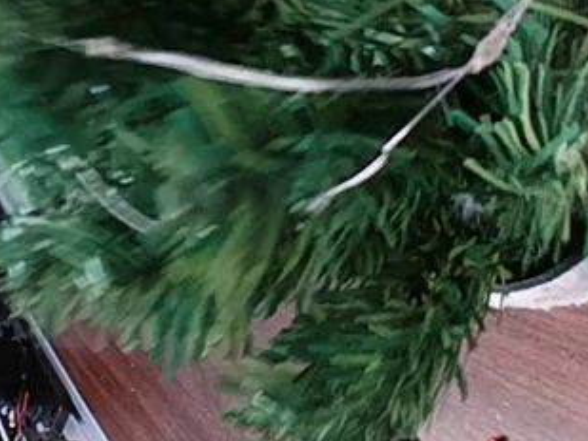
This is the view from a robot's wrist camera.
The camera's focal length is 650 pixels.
Query: Estimate depth: point <6, 407>. Answer in cm. Just the number.
Result: 58.1
Query: Tell me: point <429, 424> or point <151, 422>, which is nearer the camera?
Result: point <429, 424>
Query: Give an estimate of the distance between point <307, 403> and point <90, 170>. Answer in cm. Just the number.
Result: 6.2
Query: how far away is point <90, 170> from the camera in this shot
Answer in cm. Just the number.
Result: 9.9
Query: How far off is point <115, 417> from whoever took this picture? Answer in cm. Just the number.
Result: 45.7
Query: Say how far point <151, 422> is from point <6, 407>. Answer in cm. Just the number.
Result: 24.6
